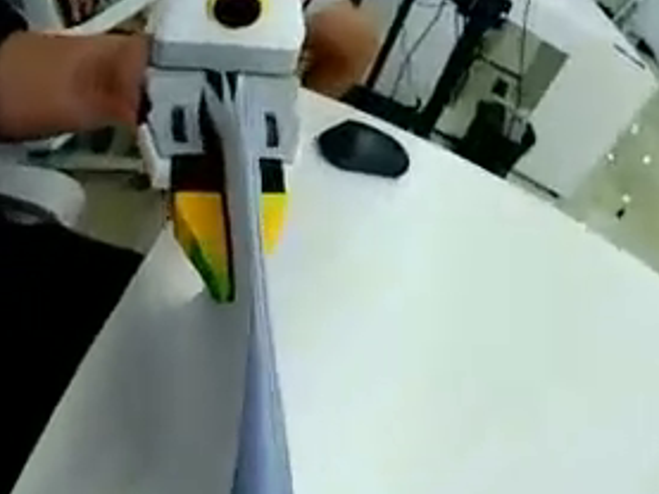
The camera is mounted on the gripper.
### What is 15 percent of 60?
15 percent of 60 is 9.

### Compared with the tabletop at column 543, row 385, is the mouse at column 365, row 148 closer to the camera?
nope

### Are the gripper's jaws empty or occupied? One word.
Occupied

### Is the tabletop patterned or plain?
plain white

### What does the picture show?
A gripper with yellow-tipped jaws holds a thin, pale, sheet-like item over a white table with a black computer mouse on it, while a person's arm is visible behind.

